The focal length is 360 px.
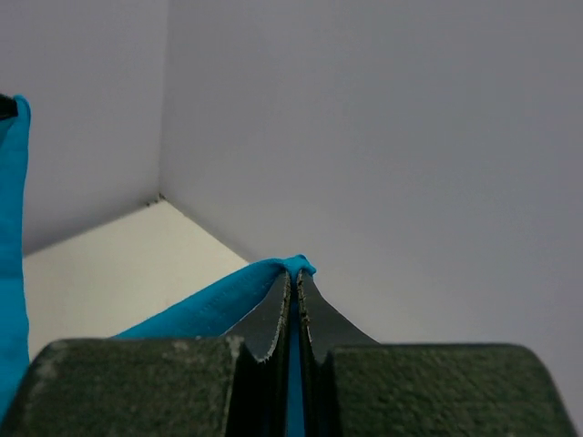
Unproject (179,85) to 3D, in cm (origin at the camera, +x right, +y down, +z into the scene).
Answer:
(-29.5, -34.5, 88.4)

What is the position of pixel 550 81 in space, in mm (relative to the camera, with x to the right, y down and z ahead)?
(350, -199, 492)

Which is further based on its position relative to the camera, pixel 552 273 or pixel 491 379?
pixel 552 273

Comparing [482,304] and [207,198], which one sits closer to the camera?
[482,304]

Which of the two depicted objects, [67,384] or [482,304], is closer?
[67,384]

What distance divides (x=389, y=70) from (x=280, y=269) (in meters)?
0.557

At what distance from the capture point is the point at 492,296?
0.660m

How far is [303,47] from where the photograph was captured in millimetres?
670

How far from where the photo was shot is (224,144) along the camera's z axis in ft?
2.878

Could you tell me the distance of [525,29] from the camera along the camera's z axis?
48.5 cm

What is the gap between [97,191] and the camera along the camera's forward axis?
0.923m

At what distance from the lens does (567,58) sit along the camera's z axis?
0.474 m

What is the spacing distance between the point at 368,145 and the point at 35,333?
732 mm

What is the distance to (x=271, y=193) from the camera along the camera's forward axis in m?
0.855

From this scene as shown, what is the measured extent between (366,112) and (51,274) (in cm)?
75.6

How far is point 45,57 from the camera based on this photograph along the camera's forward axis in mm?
661

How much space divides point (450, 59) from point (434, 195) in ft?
0.737

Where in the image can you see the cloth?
(209, 305)
